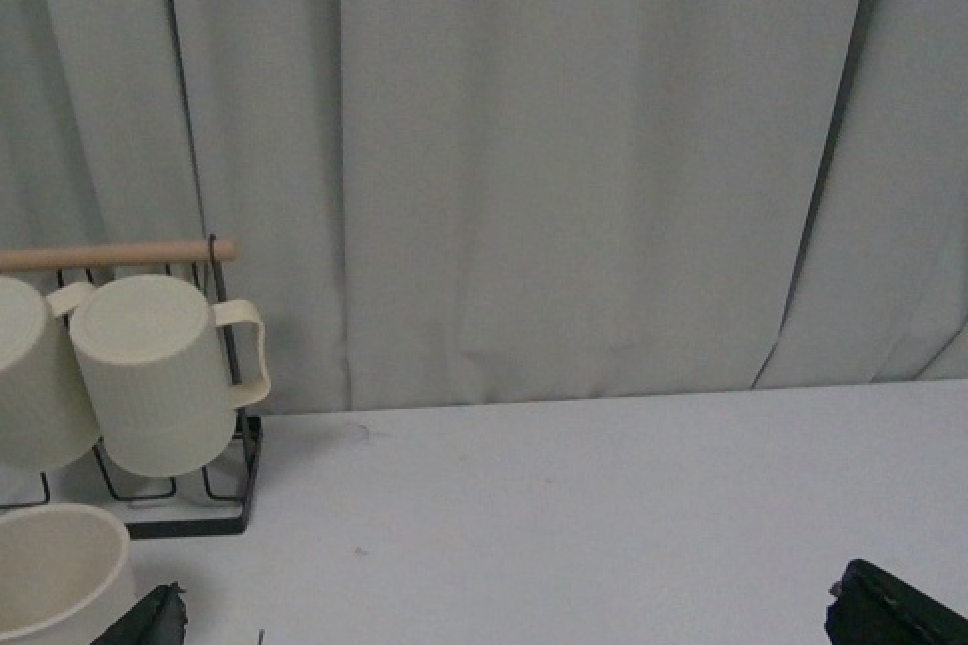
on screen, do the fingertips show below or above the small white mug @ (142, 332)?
The fingertips appear below the small white mug @ (142, 332) in the picture.
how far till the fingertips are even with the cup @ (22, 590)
Still 236mm.
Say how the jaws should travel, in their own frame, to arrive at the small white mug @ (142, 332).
Shift 155mm left, 109mm down and 317mm forward.
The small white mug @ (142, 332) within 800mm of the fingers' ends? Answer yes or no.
yes
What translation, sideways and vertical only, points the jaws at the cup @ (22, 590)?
The offset is 213mm left and 220mm down.
